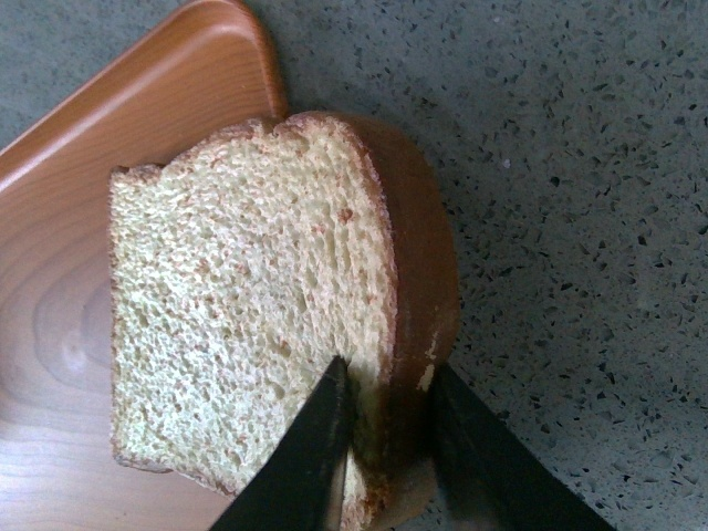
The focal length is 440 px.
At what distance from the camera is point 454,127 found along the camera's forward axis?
0.128 metres

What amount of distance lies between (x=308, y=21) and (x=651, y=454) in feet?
0.539

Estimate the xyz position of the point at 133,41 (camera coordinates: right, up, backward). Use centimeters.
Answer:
(-9.9, 10.3, -19.5)

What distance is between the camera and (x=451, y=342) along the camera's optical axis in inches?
3.76

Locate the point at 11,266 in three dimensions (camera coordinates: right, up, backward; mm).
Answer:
(-183, 2, -233)

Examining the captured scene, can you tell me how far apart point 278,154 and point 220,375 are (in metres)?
0.065

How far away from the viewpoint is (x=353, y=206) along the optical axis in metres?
0.091

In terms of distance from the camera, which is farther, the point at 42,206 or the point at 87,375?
the point at 42,206

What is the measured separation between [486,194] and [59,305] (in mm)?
205

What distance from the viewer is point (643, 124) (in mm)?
107

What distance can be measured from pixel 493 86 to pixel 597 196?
0.042 metres

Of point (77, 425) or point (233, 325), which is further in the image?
point (77, 425)

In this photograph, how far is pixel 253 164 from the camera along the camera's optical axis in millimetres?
114

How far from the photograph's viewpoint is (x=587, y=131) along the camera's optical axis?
112 mm

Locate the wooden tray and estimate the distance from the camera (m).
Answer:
(145, 100), 0.186 m

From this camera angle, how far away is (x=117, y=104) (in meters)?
0.195

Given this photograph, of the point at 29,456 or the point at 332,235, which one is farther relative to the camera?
the point at 29,456

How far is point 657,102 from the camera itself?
106 millimetres
